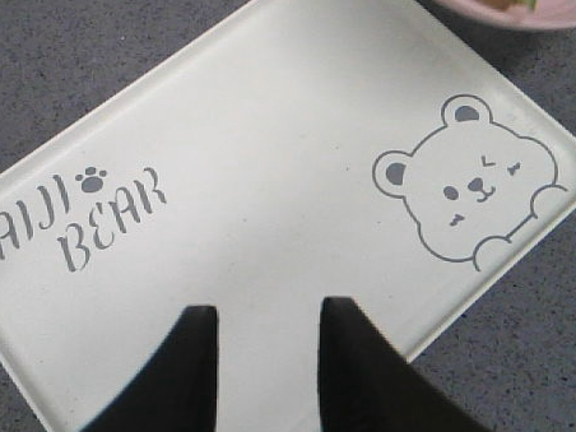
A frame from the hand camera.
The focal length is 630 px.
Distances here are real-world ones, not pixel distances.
est. distance pixel 526,412 to pixel 398,343 ... 3.3 inches
range to pixel 441,311 ... 16.0 inches
distance from camera to pixel 398,343 ... 15.7 inches
closer to viewer pixel 207,101 vs pixel 526,412 ... pixel 526,412
pixel 344,209 depth (from camera) ... 16.9 inches
viewer distance to pixel 518,278 ... 16.5 inches
